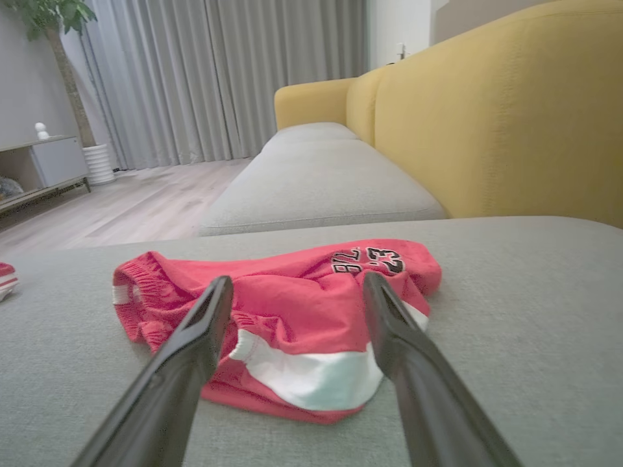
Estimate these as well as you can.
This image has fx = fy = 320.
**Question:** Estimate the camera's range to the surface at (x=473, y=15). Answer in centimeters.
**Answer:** approximately 126.7 centimeters

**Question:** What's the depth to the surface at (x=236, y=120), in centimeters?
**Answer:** approximately 368.8 centimeters

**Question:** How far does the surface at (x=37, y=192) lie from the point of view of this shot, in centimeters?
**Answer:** approximately 225.5 centimeters

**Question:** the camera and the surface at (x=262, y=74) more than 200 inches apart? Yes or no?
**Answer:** no

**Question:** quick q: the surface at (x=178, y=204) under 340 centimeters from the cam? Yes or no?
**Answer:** yes

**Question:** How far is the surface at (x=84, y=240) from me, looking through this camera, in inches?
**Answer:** approximately 65.6 inches

